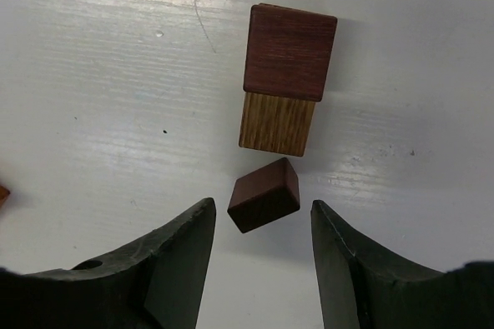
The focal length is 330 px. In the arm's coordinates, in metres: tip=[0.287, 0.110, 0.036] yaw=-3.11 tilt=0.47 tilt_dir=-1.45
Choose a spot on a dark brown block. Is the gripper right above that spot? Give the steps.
Dark brown block: pixel (289, 40)
Where the gripper would land: (261, 207)
Gap right in the image: about 0.011 m
Gap up in the image: about 0.071 m
Image right, in the arm's axes = (cos(yaw), sin(yaw)) = (cos(-3.11), sin(-3.11)) = (-1.000, -0.032)
Image up, in the arm's axes = (-sin(yaw), cos(yaw)) = (0.032, -1.000)
Move = gap right * image right + gap up * image up = 0.011 * (-1.000, -0.032) + 0.071 * (0.032, -1.000) = (-0.009, -0.071) m
Target = tip + move = (0.287, 0.110) + (-0.009, -0.071) = (0.278, 0.039) m
Distance to move = sqrt((-0.009)^2 + (-0.071)^2) = 0.072 m
Lined up (within 0.02 m)? 0.072 >= 0.02, so no
